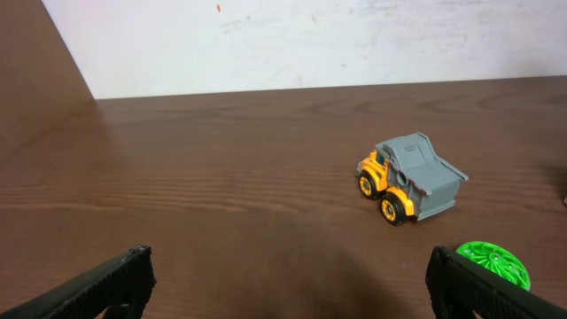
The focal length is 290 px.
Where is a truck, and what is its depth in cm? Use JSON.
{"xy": [408, 178], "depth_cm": 26.6}
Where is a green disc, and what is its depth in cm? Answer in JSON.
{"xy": [489, 255], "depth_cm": 23.3}
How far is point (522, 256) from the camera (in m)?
0.255
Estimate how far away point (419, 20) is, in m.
0.505
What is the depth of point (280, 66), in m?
0.584
